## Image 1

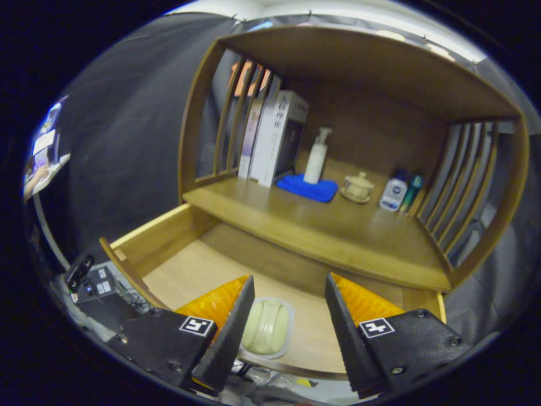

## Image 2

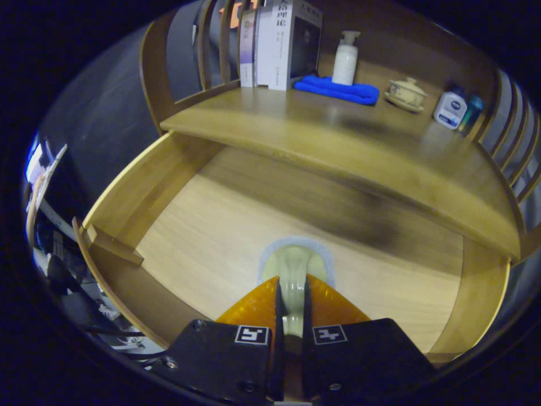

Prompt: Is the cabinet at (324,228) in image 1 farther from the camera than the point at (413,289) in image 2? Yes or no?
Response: Yes.

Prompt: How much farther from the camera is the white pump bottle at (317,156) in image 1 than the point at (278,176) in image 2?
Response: 195 mm.

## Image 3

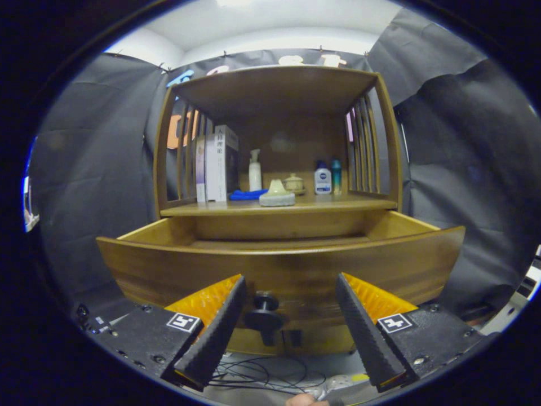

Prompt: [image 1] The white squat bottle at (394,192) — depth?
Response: 414 mm.

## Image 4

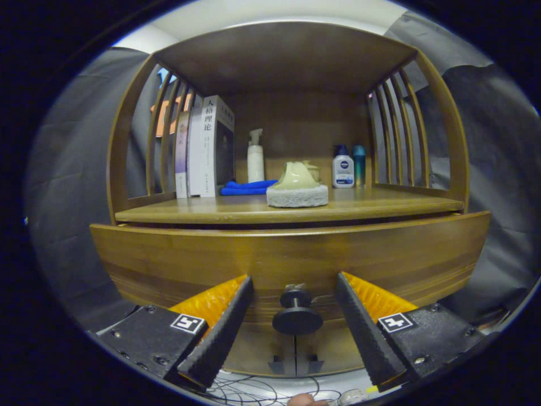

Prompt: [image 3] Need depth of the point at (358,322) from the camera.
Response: 73 mm.

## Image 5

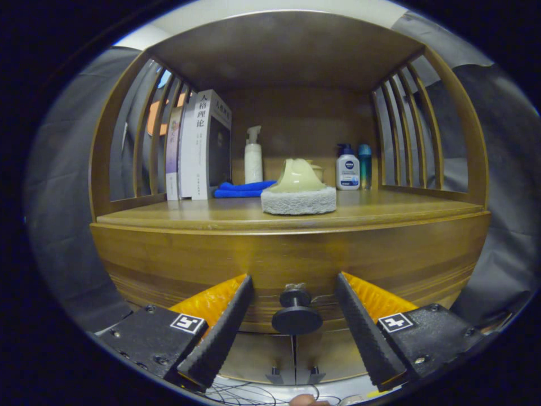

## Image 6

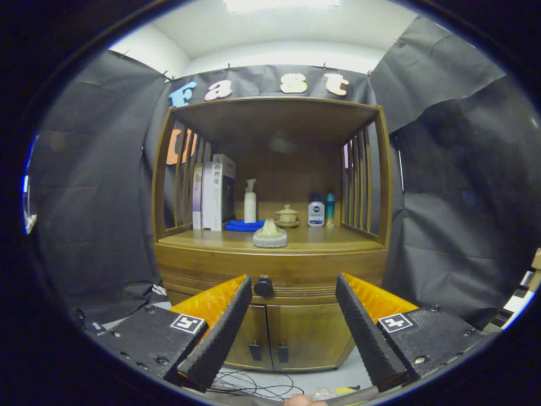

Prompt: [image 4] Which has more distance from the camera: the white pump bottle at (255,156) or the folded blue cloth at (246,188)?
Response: The white pump bottle.

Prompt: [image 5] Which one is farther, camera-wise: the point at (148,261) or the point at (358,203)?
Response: The point at (358,203).

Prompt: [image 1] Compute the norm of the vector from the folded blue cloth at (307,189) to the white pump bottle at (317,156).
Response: 131 mm.

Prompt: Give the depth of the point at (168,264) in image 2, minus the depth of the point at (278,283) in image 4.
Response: 55 mm.

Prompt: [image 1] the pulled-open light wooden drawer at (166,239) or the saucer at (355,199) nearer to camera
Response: The pulled-open light wooden drawer.

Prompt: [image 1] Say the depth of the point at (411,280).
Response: 172 mm.

